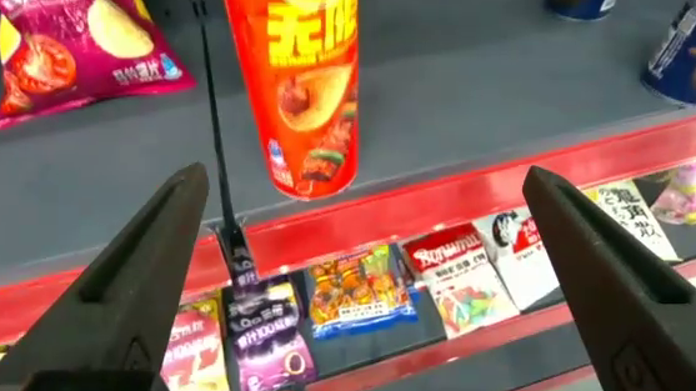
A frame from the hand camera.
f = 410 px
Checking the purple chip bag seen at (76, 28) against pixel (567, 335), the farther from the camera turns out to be pixel (567, 335).
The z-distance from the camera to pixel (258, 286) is 64.0 centimeters.
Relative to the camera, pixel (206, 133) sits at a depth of 32.5 centimeters.
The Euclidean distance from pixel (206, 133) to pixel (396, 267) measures 41.1 centimeters.
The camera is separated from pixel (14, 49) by 30.3 centimeters.
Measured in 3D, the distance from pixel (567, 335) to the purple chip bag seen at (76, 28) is 115.3 centimeters.
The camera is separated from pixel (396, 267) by 65.1 centimeters.
